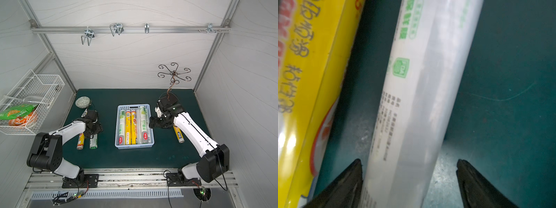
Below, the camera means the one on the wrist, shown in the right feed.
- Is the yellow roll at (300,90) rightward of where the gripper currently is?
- No
